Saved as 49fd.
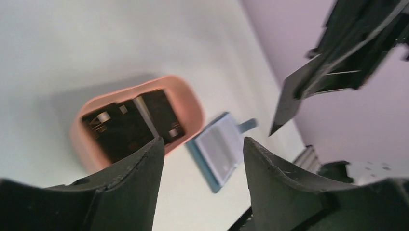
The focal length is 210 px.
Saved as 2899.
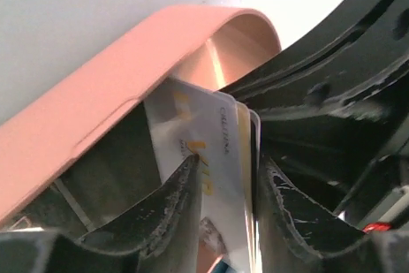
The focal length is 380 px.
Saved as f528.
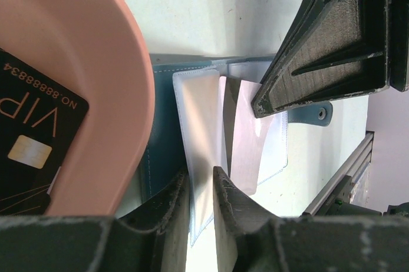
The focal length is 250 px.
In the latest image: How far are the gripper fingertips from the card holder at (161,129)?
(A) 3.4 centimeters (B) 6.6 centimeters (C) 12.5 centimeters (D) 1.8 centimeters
A
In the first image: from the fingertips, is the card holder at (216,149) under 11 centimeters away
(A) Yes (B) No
B
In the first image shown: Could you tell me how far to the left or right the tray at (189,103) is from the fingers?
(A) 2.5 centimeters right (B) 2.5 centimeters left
B
